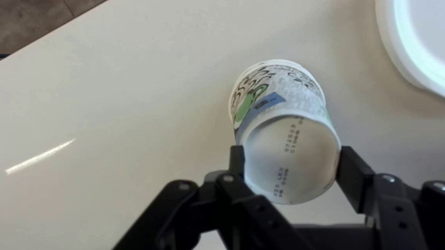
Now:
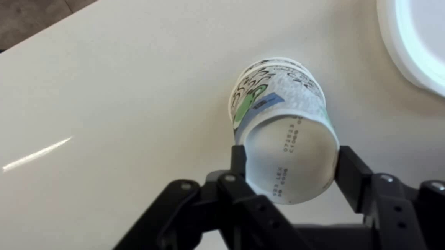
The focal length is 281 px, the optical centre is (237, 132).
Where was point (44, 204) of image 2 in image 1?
[46, 207]
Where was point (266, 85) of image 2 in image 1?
[267, 85]
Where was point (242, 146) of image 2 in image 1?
[241, 146]
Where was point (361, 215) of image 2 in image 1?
[363, 216]
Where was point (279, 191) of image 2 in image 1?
[280, 191]
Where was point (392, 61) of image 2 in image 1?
[391, 61]
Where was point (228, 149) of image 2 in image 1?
[227, 149]
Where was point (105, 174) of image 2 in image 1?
[106, 176]
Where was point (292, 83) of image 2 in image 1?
[292, 83]
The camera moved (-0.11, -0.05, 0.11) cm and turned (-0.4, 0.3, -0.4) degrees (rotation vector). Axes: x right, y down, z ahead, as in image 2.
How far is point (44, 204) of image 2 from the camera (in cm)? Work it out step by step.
Same point in image 1: (46, 207)
Lens distortion: small
Without the rotation = (46, 207) rotated by (0.4, -0.3, 0.4) degrees = (44, 204)
Shift in x = 44 - 44 = 0 px, too small to triangulate
Depth by eye ≈ 35.2 cm
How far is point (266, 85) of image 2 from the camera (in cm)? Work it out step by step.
Same point in image 1: (267, 85)
Lens distortion: small
Without the rotation = (267, 85) rotated by (0.4, -0.3, 0.4) degrees = (266, 83)
Shift in y = 83 - 85 = -2 px, too small to triangulate
Depth by eye ≈ 20.1 cm
